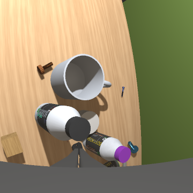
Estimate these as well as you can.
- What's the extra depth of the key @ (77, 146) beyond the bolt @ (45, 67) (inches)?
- 2.1 inches
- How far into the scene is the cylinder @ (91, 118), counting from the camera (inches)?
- 13.6 inches
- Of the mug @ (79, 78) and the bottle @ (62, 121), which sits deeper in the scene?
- the mug
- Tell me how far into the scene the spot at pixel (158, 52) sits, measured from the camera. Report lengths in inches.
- 29.1 inches
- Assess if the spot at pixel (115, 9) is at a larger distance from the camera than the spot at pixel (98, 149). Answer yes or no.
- yes
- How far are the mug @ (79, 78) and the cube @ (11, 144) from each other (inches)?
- 7.8 inches
